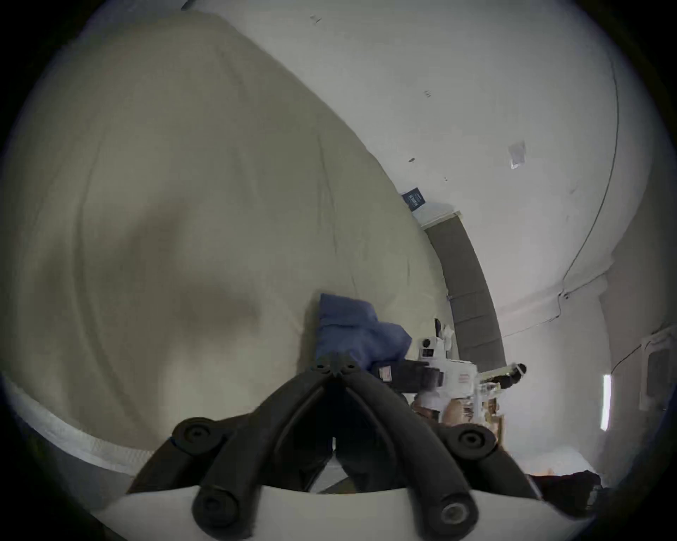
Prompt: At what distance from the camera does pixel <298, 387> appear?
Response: The depth is 0.074 m.

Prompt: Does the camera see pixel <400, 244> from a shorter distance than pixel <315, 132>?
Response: No.

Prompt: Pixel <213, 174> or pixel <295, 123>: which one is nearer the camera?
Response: Pixel <213, 174> is closest.

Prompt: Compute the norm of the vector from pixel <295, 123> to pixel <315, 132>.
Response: I'd say 0.090 m.

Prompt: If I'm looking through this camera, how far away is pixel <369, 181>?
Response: About 0.667 m from the camera.

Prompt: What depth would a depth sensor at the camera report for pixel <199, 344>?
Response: Roughly 0.123 m from the viewpoint.

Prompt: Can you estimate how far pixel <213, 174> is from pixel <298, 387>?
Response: Just about 0.220 m.

